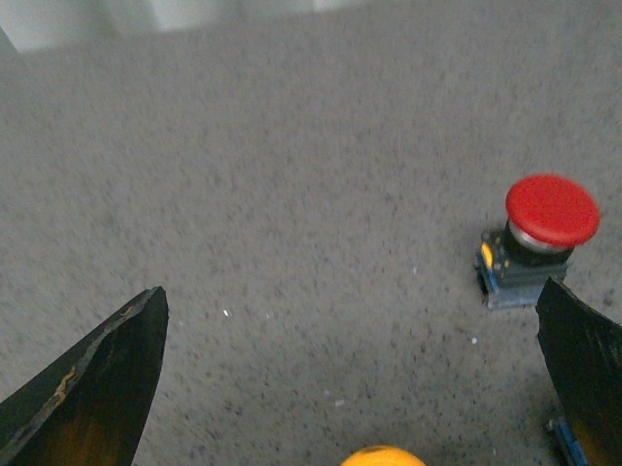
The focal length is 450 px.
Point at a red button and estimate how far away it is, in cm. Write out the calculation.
Location: (550, 207)
Edge pixels: (507, 212), (600, 212)
Size in the image = 600 - 507 = 93 px
Physical size ≈ 3.8 cm
Depth = focal length * physical size / size in the image = 450 * 3.8 / 93 = 18.4 cm
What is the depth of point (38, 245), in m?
0.302
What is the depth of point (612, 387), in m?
0.077
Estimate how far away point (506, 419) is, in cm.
21.0
